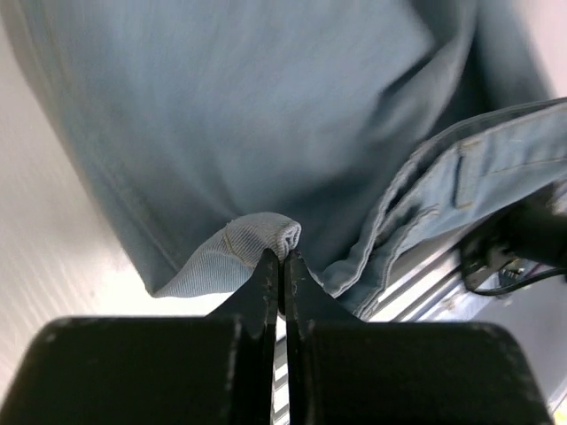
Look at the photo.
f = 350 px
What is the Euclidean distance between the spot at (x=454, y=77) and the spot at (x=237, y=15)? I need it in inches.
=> 7.3 inches
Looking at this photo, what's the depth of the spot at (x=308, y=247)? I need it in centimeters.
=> 25.2 centimeters
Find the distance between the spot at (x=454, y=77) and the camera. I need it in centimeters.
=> 27.5 centimeters
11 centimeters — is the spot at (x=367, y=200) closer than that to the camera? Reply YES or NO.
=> NO
